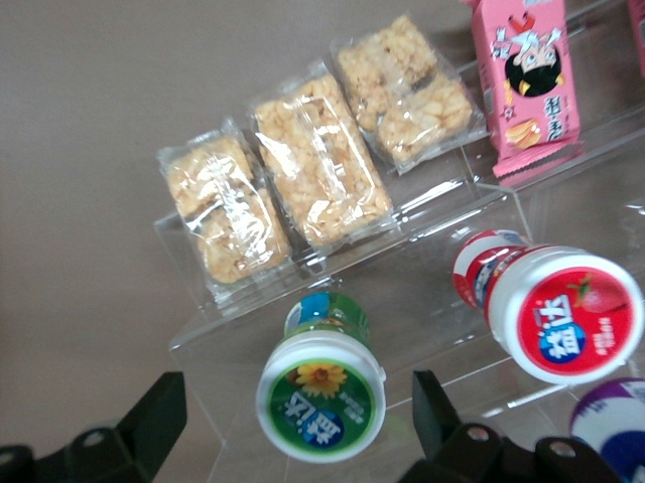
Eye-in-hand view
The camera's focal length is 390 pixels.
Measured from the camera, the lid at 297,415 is 16.1 cm away.
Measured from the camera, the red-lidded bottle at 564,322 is 15.2 cm away.
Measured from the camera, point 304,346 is 16.1 cm away.
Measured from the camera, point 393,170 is 31.2 cm away.
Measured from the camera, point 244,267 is 27.5 cm away.
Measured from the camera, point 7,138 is 32.3 cm away.
